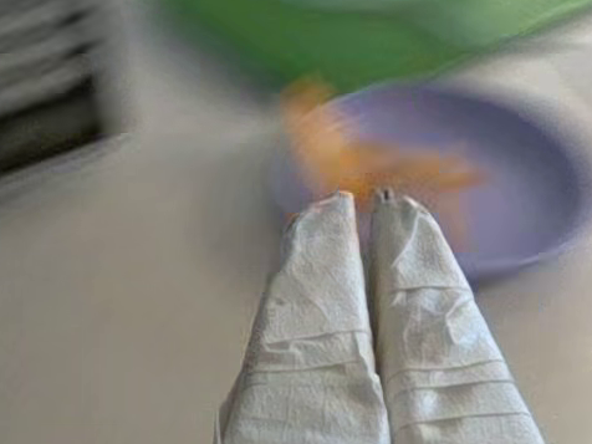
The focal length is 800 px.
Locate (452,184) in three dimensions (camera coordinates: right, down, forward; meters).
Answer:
(0.107, -0.025, 0.551)

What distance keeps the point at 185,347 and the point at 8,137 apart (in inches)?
6.14

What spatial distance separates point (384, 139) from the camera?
0.575 m

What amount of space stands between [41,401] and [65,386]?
1.5 cm

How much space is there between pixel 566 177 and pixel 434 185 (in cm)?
8.6

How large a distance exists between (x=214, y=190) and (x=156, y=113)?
0.338ft

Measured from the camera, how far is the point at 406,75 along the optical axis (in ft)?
2.161

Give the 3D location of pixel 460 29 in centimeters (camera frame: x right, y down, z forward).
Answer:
(14.4, -16.9, 71.0)

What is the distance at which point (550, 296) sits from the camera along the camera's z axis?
48.0cm

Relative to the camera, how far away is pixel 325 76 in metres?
0.656

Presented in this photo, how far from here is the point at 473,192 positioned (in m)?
0.546

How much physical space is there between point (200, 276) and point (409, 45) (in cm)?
31.8

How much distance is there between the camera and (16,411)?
413mm

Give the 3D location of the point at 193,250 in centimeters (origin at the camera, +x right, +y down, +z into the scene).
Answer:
(-6.5, 1.9, 49.8)

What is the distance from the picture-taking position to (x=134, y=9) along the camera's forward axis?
2.338ft

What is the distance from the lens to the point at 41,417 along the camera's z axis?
409 mm

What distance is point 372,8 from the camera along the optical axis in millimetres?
729
